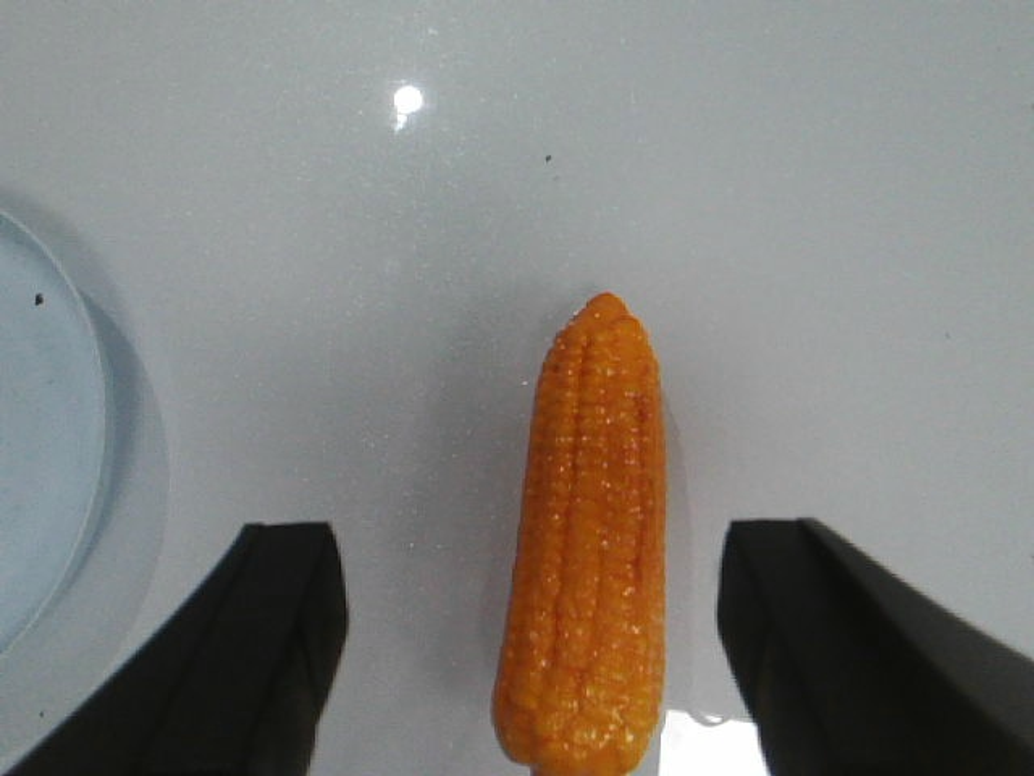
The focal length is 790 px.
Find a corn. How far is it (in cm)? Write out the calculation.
Pixel: (585, 542)
Edges: (521, 527), (667, 547)
Size in pixels = √((667 - 521)² + (547 - 527)²) = 147 px
Physical size ≈ 4.1 cm
Distance = focal length · physical size / size in pixels = 790 · 4.1 / 147 = 22.0 cm
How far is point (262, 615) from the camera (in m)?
0.090
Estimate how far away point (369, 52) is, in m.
0.294
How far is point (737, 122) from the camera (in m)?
0.278
